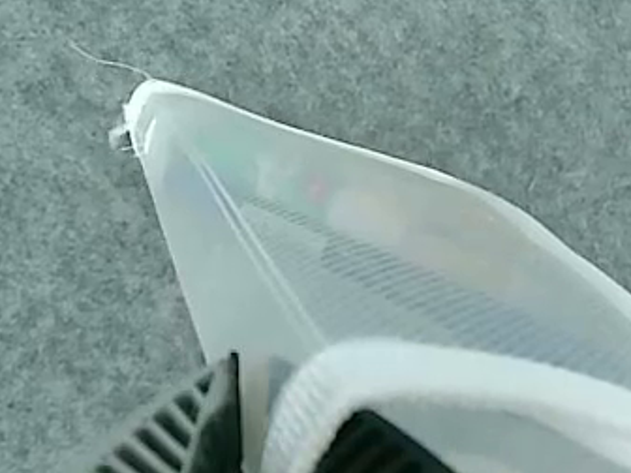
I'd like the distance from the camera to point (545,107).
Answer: Roughly 390 millimeters.
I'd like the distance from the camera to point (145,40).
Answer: Roughly 328 millimeters.
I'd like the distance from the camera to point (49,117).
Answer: Roughly 311 millimeters.
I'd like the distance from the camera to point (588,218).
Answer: Roughly 389 millimeters.
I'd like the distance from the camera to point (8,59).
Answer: Roughly 309 millimeters.
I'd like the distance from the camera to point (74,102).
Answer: Roughly 315 millimeters.
